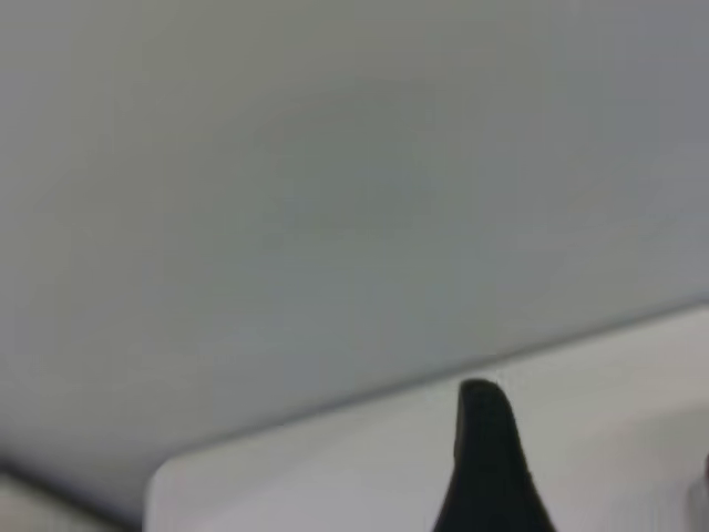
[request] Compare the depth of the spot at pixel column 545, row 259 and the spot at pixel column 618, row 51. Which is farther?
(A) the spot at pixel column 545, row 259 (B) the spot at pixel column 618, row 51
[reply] A
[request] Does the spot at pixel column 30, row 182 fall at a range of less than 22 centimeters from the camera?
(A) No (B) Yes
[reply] A
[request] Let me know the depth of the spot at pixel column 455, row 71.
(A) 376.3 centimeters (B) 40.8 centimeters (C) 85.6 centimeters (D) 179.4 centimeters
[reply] B
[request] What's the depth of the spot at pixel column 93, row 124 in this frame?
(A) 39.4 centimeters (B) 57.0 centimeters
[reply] A
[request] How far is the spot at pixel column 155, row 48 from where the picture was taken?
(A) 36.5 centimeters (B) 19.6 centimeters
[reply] A
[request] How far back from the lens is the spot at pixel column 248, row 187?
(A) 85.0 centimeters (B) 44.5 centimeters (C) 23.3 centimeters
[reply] B
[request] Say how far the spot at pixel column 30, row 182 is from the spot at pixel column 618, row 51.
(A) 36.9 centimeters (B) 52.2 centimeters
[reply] A
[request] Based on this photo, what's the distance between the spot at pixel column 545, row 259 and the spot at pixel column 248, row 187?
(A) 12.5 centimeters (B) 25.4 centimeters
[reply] B
